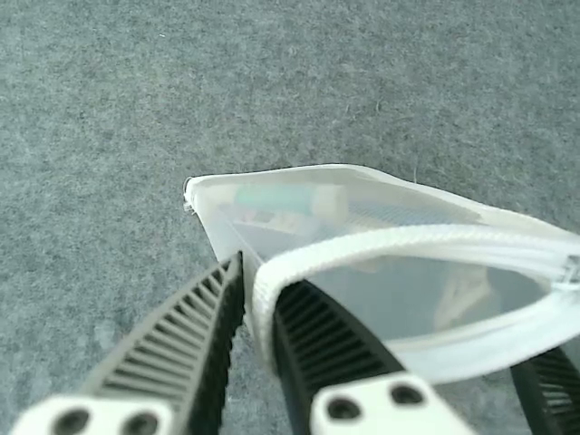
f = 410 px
(1) If I'm looking through this camera, how far away is the point at (241, 407)?
A) 50.0 cm
B) 14.1 cm
C) 26.6 cm
D) 94.2 cm
Solution: C
(2) what's the real distance the point at (463, 385) to the point at (36, 33)
A) 39.9 cm
B) 57.8 cm
C) 83.6 cm
Solution: A
(3) Tell me which of the point at (421, 111) and the point at (463, 385) sits nearer to the lens.
A) the point at (463, 385)
B) the point at (421, 111)
Solution: A
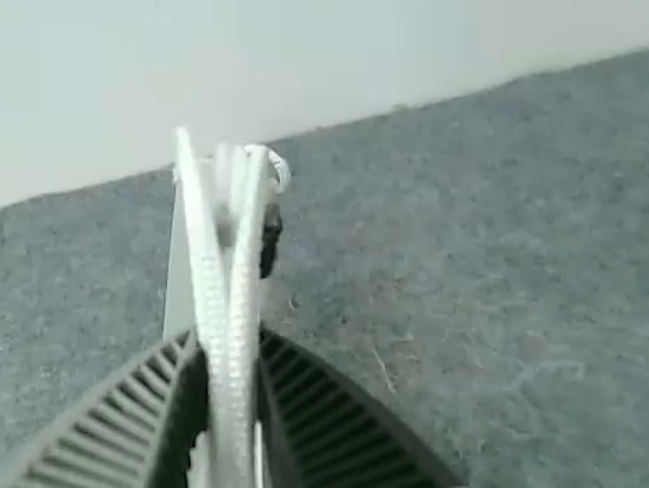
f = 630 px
(4) If I'm looking through this camera, how far away is the point at (95, 112)?
A) 46.1 cm
B) 146.0 cm
C) 99.4 cm
D) 67.7 cm
Solution: A
(5) what's the real distance the point at (100, 247) to the point at (167, 67)
A) 135.5 cm
B) 14.4 cm
C) 30.4 cm
D) 64.1 cm
Solution: B
(6) Tell me which of the point at (376, 473) and the point at (167, 67) sits nearer to the lens.
A) the point at (376, 473)
B) the point at (167, 67)
Solution: A
